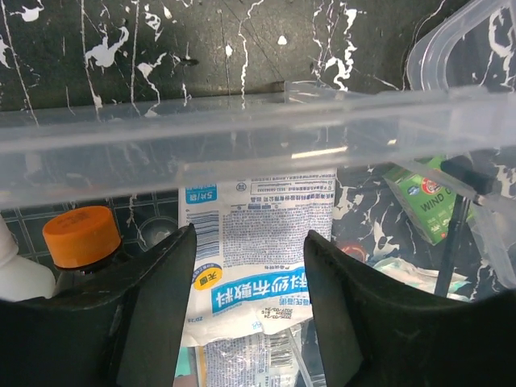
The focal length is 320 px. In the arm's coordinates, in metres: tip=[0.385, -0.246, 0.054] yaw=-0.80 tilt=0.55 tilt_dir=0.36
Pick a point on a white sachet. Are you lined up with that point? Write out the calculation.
White sachet: at (258, 202)
Going straight down, the gripper lands at: (240, 220)
Offset right in the image ≈ 0.009 m
Offset up in the image ≈ 0.009 m
Image right, in the arm's axes = (cos(yaw), sin(yaw)) = (cos(-0.80), sin(-0.80)) = (0.697, -0.717)
Image up, in the arm's axes = (-sin(yaw), cos(yaw)) = (0.717, 0.697)
Move = offset right * image right + offset up * image up = 0.009 * (0.697, -0.717) + 0.009 * (0.717, 0.697) = (0.013, 0.000) m
New position = tip + move = (0.385, -0.246) + (0.013, 0.000) = (0.398, -0.246) m
Length of the move = sqrt(0.013^2 + 0.000^2) = 0.013 m
Lined up (within 0.02 m)? 0.013 < 0.02, so yes
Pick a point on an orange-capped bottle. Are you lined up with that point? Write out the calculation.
Orange-capped bottle: at (81, 235)
Going straight down, the gripper lands at: (240, 220)
Offset right in the image ≈ -0.071 m
Offset up in the image ≈ 0.009 m, ignoring height (the point only appears below the landing spot because of the viewpoint)
Image right, in the arm's axes = (cos(yaw), sin(yaw)) = (cos(-0.80), sin(-0.80)) = (0.697, -0.717)
Image up, in the arm's axes = (-sin(yaw), cos(yaw)) = (0.717, 0.697)
Move = offset right * image right + offset up * image up = -0.071 * (0.697, -0.717) + 0.009 * (0.717, 0.697) = (-0.043, 0.057) m
New position = tip + move = (0.385, -0.246) + (-0.043, 0.057) = (0.342, -0.189) m
Length of the move = sqrt((-0.043)^2 + 0.057^2) = 0.071 m
Lined up (within 0.02 m)? 0.071 >= 0.02, so no
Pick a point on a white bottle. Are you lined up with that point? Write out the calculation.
White bottle: at (18, 278)
Going straight down, the gripper lands at: (240, 220)
Offset right in the image ≈ -0.102 m
Offset up in the image ≈ -0.011 m
Image right, in the arm's axes = (cos(yaw), sin(yaw)) = (cos(-0.80), sin(-0.80)) = (0.697, -0.717)
Image up, in the arm's axes = (-sin(yaw), cos(yaw)) = (0.717, 0.697)
Move = offset right * image right + offset up * image up = -0.102 * (0.697, -0.717) + (-0.011) * (0.717, 0.697) = (-0.079, 0.065) m
New position = tip + move = (0.385, -0.246) + (-0.079, 0.065) = (0.306, -0.181) m
Length of the move = sqrt((-0.079)^2 + 0.065^2) = 0.102 m
Lined up (within 0.02 m)? 0.102 >= 0.02, so no
